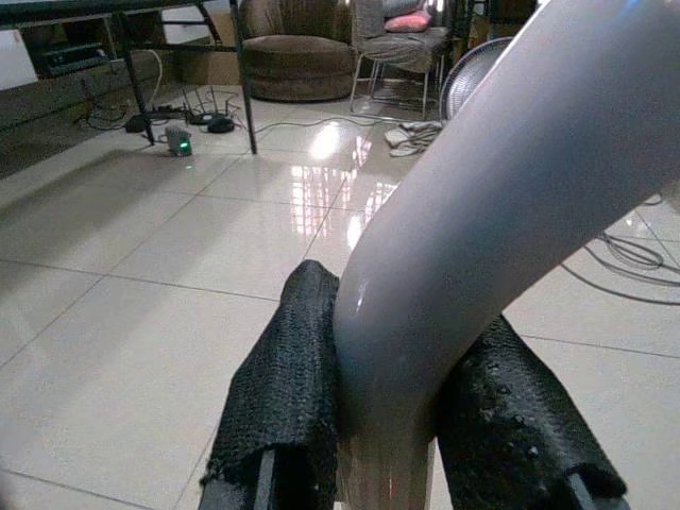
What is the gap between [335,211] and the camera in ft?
4.748

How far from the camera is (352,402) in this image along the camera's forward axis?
7.0cm

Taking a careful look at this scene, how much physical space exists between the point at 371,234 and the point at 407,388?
0.081 feet

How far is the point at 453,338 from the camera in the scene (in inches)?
2.39

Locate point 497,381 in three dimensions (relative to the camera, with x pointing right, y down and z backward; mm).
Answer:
(22, 18, -60)

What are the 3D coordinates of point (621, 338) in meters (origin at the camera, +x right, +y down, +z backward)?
(0.623, 0.188, -0.951)

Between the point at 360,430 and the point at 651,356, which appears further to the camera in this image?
the point at 651,356

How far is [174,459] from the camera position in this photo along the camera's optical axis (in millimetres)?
751

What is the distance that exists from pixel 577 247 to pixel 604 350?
1.029 metres

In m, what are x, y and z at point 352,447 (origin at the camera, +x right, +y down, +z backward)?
(0.002, 0.034, -0.075)

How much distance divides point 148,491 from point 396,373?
2.664 feet

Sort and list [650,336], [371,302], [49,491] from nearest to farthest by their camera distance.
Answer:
[371,302] < [49,491] < [650,336]

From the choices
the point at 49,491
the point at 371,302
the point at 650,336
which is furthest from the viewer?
the point at 650,336

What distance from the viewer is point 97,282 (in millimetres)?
1175

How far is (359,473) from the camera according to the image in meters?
0.079

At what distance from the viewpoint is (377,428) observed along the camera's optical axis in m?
0.071

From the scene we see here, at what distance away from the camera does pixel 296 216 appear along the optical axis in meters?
1.434

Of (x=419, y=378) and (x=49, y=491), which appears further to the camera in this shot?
(x=49, y=491)

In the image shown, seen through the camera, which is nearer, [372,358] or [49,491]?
[372,358]

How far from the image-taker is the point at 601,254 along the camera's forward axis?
1216mm

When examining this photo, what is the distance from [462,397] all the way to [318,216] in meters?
1.377

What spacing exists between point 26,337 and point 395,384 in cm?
121.7

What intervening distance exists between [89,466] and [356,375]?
2.883ft
